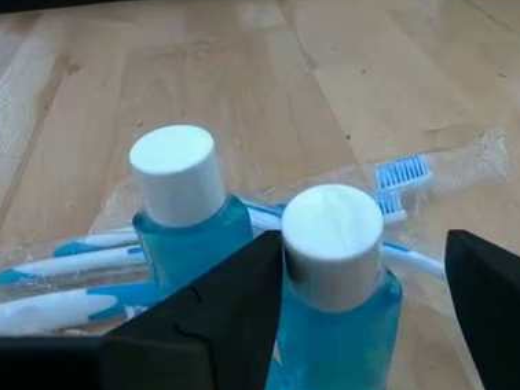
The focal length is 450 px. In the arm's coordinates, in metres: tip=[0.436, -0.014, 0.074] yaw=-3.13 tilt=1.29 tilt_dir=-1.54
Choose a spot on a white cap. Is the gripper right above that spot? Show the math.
White cap: pixel (333, 219)
Spot straight below the gripper: (363, 246)
Error right in the image: about -0.007 m
Error up in the image: about -0.004 m
Image right, in the arm's axes = (cos(yaw), sin(yaw)) = (cos(-3.13), sin(-3.13)) = (-1.000, -0.012)
Image up, in the arm's axes = (-sin(yaw), cos(yaw)) = (0.012, -1.000)
Move = error right * image right + error up * image up = -0.007 * (-1.000, -0.012) + (-0.004) * (0.012, -1.000) = (0.007, 0.004) m
New position = tip + move = (0.436, -0.014) + (0.007, 0.004) = (0.443, -0.010) m
Distance to move = sqrt(0.007^2 + 0.004^2) = 0.008 m
Lined up (within 0.02 m)? 0.008 < 0.02, so yes
